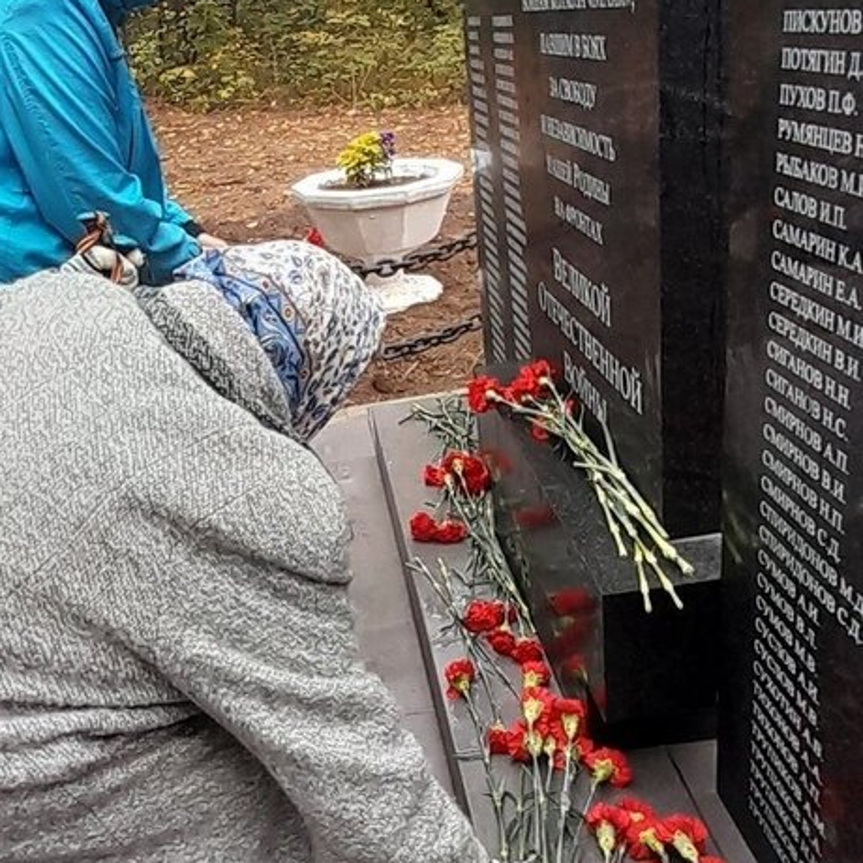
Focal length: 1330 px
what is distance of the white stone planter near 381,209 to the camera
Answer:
I'd say 3908 mm.
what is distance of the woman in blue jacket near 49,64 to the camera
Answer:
I'd say 2009 mm.
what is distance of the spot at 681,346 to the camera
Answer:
I'd say 1748 mm.
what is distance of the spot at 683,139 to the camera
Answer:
I'd say 1687 mm.
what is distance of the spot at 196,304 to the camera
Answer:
I'd say 1486 mm.
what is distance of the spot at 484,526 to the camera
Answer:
I'd say 2350 mm.
